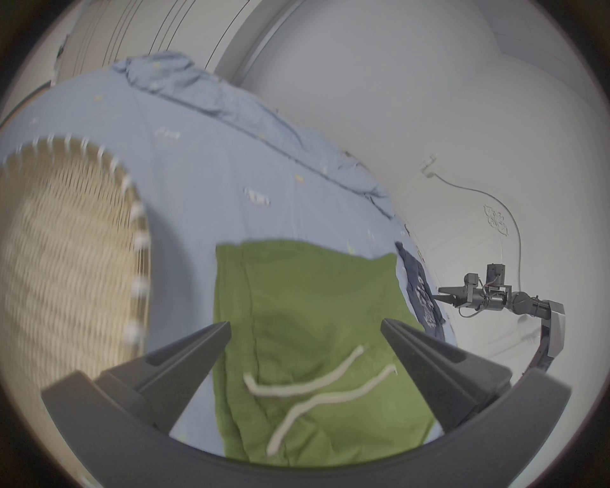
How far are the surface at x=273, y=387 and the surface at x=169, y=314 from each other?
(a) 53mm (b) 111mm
b

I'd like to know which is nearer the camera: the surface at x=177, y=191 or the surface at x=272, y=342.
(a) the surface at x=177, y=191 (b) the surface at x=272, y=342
b

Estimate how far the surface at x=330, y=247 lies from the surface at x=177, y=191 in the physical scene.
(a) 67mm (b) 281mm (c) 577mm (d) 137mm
b

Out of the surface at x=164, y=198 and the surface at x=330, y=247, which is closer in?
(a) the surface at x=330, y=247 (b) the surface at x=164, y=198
b

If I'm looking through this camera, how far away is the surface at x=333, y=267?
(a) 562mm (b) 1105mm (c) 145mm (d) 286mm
d

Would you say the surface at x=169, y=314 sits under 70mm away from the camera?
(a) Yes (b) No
b

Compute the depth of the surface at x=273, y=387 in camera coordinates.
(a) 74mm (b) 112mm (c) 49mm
b

